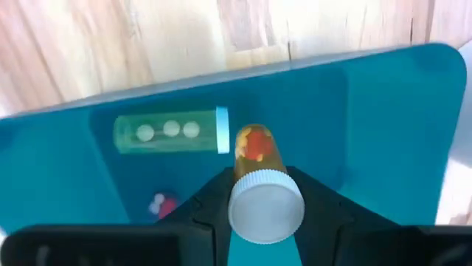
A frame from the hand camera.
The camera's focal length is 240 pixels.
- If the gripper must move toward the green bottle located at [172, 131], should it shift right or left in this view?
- left
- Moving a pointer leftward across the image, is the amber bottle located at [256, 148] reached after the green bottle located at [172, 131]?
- no
